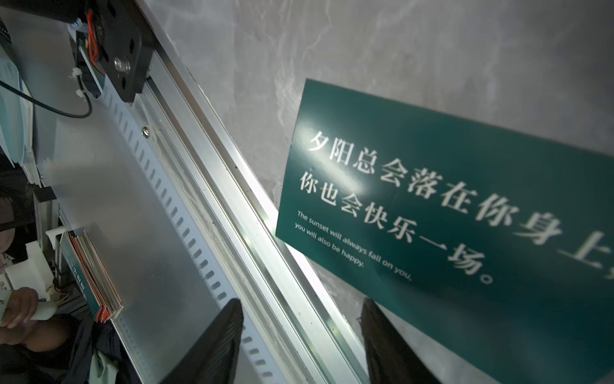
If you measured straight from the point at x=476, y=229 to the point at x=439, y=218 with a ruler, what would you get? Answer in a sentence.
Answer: A straight line from the point at x=476, y=229 to the point at x=439, y=218 would be 0.5 inches long.
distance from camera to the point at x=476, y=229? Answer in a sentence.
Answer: The scene depth at the point at x=476, y=229 is 3.4 inches.
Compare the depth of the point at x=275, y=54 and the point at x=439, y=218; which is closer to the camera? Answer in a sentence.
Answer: In the comparison between the point at x=275, y=54 and the point at x=439, y=218, the closer to the camera is the point at x=439, y=218.
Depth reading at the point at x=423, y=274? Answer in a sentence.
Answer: The point at x=423, y=274 appears at a camera distance of 4.0 inches.
